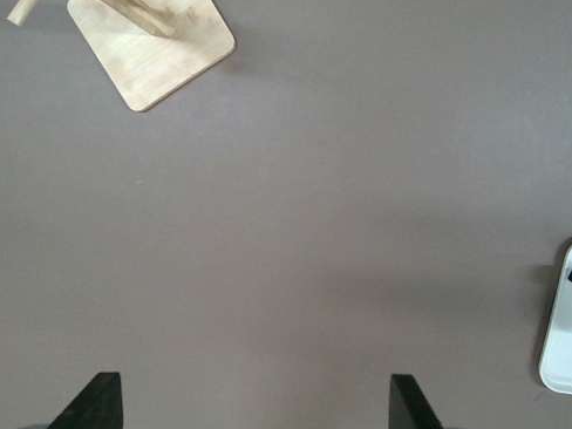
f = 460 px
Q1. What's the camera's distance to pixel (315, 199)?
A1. 0.605 m.

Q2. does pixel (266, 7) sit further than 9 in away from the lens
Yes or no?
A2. yes

